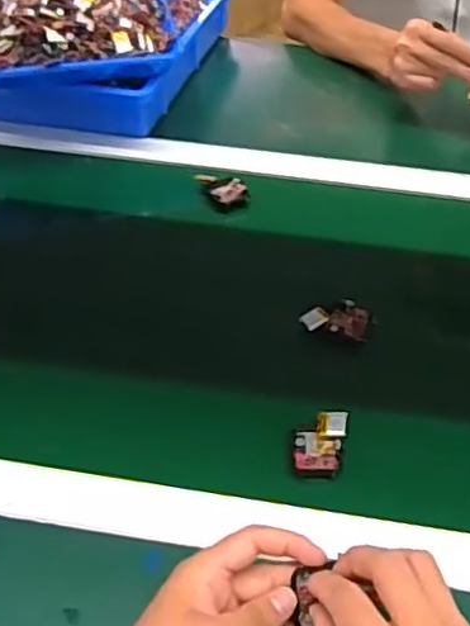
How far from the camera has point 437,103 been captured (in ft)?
3.29

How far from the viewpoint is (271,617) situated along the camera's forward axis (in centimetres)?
40.8

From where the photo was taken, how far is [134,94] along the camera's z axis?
81.6 centimetres

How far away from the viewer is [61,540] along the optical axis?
502mm

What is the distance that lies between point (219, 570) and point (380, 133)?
62.8 centimetres

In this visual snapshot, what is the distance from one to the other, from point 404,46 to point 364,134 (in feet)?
0.40

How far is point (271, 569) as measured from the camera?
0.43 meters

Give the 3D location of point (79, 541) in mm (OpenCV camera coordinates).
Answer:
(-98, 150, 501)

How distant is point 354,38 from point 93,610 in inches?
29.61

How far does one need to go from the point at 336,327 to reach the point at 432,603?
0.29m

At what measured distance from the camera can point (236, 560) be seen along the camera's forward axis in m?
0.42

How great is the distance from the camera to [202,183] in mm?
761

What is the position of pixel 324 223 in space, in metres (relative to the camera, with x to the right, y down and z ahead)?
(0.098, -0.094, 0.764)

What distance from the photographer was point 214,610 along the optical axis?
0.41 metres

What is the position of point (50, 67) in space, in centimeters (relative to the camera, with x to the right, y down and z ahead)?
(-18.0, -24.7, 78.2)

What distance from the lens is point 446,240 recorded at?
0.73 meters
